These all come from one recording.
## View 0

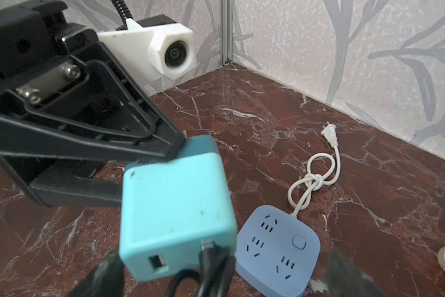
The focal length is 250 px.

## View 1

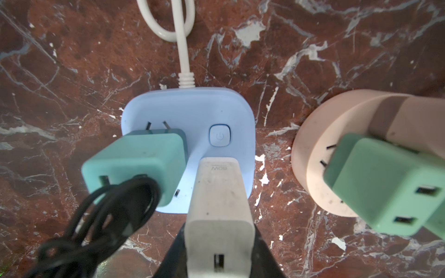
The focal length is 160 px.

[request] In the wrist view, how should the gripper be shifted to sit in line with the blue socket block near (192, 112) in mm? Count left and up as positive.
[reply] [+15, +55]
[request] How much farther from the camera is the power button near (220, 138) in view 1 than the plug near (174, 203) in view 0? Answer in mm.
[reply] 24
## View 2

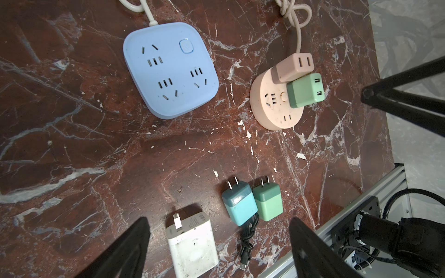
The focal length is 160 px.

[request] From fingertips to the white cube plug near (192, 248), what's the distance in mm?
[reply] 124
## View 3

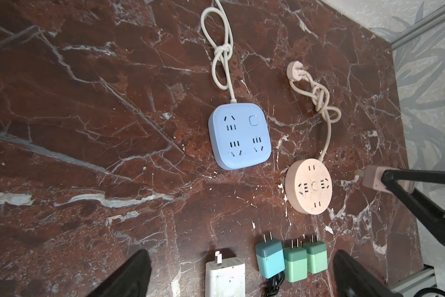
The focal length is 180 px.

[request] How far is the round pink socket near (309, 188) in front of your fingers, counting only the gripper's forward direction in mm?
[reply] 227
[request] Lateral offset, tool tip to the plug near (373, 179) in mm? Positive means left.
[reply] -161
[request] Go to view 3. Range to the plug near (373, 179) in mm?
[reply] 227
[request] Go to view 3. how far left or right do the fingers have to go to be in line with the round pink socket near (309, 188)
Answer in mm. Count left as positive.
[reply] -129
